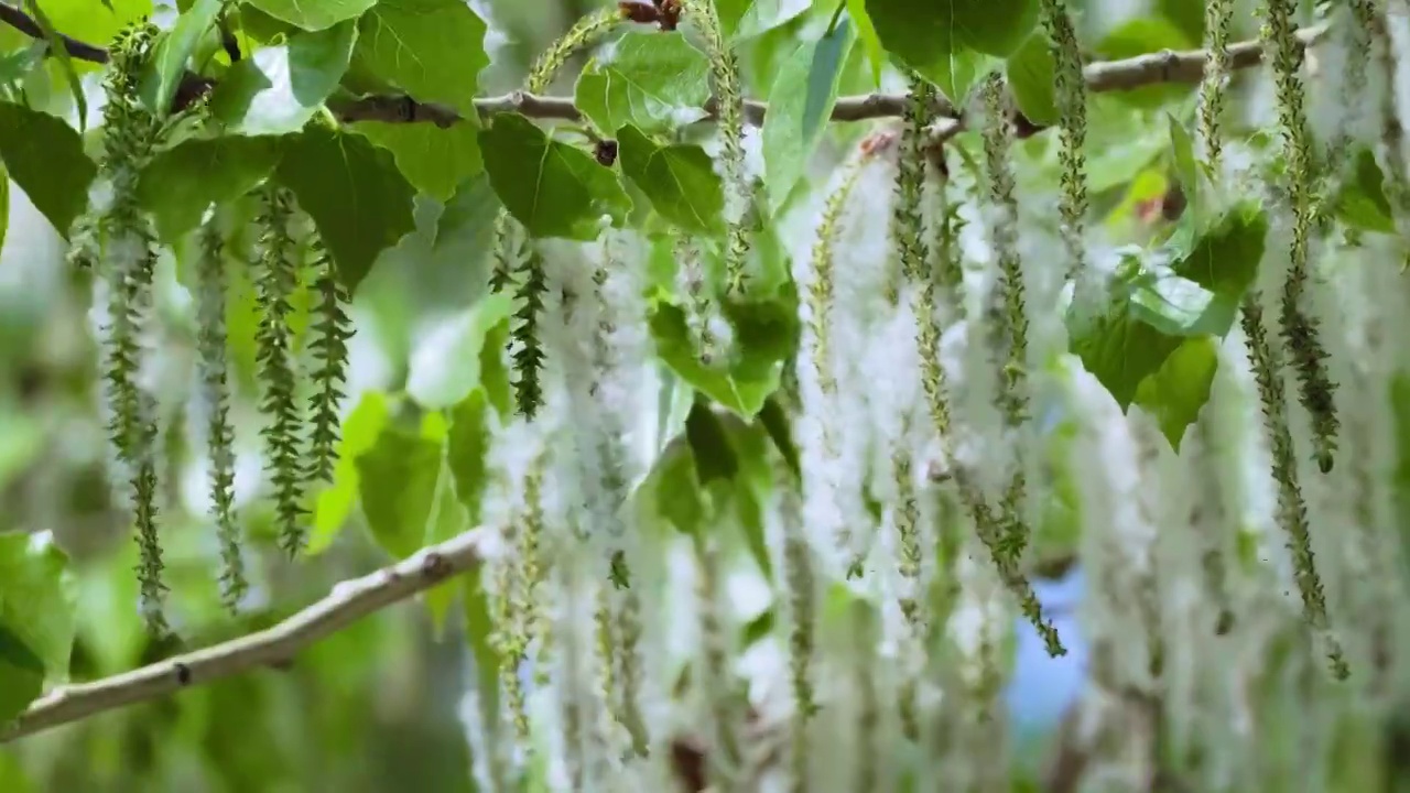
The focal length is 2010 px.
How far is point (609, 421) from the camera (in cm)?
52.0
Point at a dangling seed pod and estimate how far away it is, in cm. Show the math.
Pixel: (131, 300)
Endpoints: (123, 33), (149, 630)
Span in the image = sqrt((149 - 123)**2 + (630 - 33)**2) = 598 px
Physical span ~ 13.2 cm
Depth = focal length * physical span / span in the image = 2010 * 13.2 / 598 = 44.4 cm
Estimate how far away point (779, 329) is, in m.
0.548
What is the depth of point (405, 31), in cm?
45.2
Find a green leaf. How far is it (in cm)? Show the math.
Pixel: (801, 110)
Endpoints: (769, 212), (844, 20)
Span in the image = sqrt((844 - 769)**2 + (212 - 20)**2) = 206 px
Physical span ~ 4.8 cm
Depth = focal length * physical span / span in the image = 2010 * 4.8 / 206 = 46.8 cm
